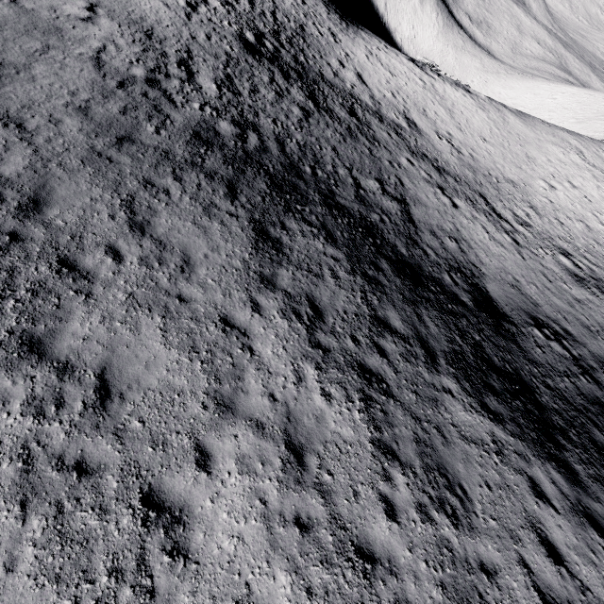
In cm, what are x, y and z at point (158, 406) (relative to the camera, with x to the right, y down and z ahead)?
(-303, 219, 636)

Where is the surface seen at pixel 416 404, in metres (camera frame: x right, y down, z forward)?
(3.26, 2.91, 8.58)

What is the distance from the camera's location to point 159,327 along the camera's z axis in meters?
7.36

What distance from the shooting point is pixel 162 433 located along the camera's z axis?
6.10 meters

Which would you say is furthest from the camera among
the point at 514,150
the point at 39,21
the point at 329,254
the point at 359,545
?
the point at 514,150

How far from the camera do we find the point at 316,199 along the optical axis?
13727mm

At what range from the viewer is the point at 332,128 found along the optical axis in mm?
19312

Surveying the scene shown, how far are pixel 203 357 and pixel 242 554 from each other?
3.94m

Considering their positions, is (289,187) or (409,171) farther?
(409,171)

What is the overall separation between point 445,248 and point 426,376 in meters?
9.03

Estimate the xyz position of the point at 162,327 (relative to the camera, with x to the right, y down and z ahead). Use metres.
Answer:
(-3.40, 0.63, 7.38)

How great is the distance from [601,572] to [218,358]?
1027 centimetres

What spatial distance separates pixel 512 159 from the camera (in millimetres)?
29047

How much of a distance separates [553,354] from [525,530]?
8277 mm

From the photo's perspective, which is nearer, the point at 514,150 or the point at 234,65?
the point at 234,65

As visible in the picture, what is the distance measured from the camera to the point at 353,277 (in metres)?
11.2

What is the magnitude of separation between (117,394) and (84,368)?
0.90 metres

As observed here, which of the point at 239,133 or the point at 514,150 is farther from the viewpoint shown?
the point at 514,150

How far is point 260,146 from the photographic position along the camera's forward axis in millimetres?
14312

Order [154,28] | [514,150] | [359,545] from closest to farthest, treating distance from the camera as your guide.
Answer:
[359,545] < [154,28] < [514,150]

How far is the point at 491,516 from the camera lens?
7.14 metres

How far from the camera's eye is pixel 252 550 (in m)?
5.42

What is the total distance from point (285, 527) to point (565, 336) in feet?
50.2
